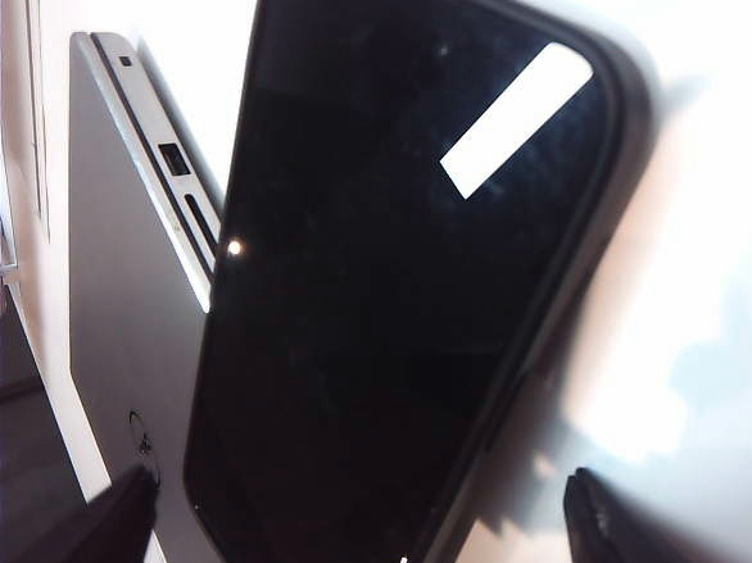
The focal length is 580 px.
Up/down to aim the gripper at the phone (camera frame)	up
the phone forward distance from tips along the tool axis	2.2 cm
